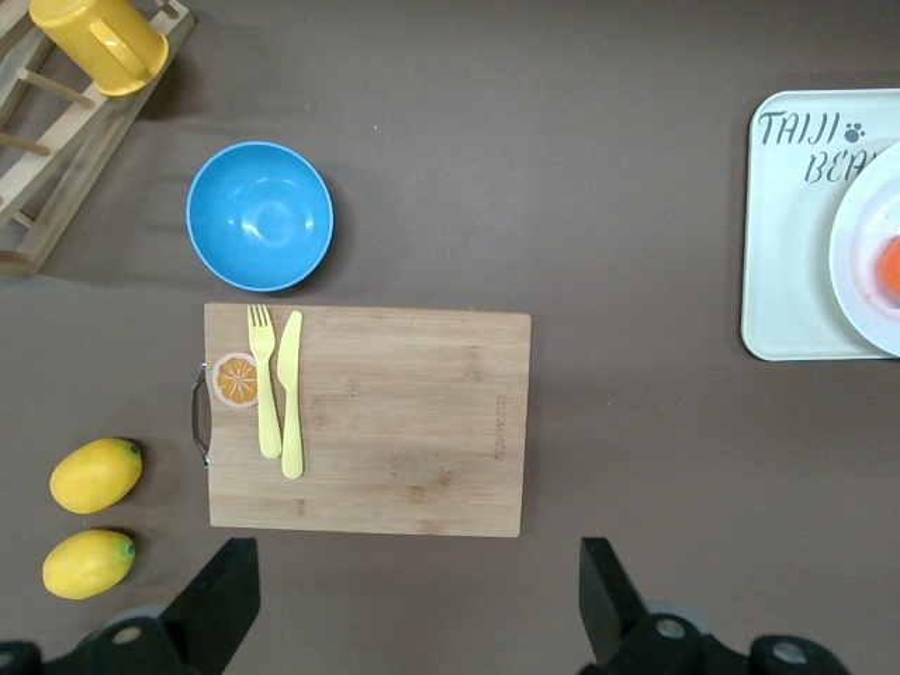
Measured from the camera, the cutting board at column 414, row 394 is 55.7 centimetres away.
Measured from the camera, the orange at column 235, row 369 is 55.0 centimetres away.
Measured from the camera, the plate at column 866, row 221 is 55.1 centimetres away.
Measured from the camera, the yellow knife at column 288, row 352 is 54.8 centimetres away.
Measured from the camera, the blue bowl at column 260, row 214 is 53.3 centimetres away.
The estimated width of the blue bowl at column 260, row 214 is 13.1 centimetres.
